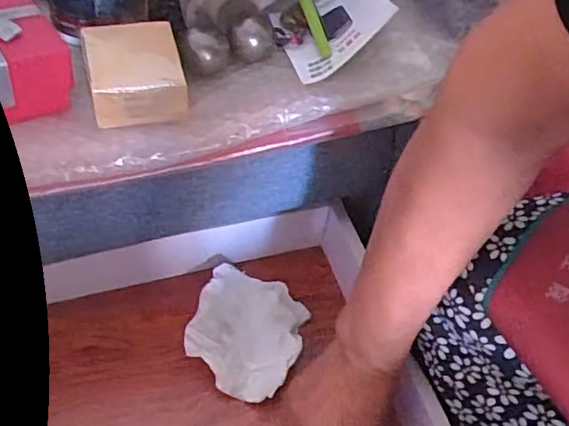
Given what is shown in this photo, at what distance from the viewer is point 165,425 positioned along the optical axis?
18.74 inches

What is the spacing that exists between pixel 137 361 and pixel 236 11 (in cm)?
30.8

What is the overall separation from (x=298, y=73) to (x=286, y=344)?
0.761 ft

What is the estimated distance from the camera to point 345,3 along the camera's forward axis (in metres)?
0.46

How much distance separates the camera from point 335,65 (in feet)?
1.40

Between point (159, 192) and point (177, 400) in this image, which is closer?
point (159, 192)

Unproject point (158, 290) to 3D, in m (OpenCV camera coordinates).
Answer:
(-0.120, 0.074, 0.551)

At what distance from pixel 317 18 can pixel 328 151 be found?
110mm

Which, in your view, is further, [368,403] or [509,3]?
[368,403]

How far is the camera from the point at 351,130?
42.0 cm

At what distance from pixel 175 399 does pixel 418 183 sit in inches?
11.63

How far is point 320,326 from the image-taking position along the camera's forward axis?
54.3cm

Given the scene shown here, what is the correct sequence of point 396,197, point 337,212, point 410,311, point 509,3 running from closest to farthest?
point 509,3 < point 396,197 < point 410,311 < point 337,212

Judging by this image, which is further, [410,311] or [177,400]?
[177,400]

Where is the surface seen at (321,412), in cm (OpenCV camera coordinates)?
(2.6, 14.4, 41.8)

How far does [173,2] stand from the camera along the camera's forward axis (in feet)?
1.44

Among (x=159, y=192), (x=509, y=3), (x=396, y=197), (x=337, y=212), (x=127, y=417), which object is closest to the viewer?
(x=509, y=3)

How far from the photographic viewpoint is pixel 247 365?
0.50 metres

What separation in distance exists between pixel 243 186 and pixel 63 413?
0.780 feet

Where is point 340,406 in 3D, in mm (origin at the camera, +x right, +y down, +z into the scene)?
(40, 138, 412)

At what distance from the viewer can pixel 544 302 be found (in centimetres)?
32.7

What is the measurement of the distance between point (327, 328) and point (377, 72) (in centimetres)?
24.6

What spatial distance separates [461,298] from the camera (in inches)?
14.42
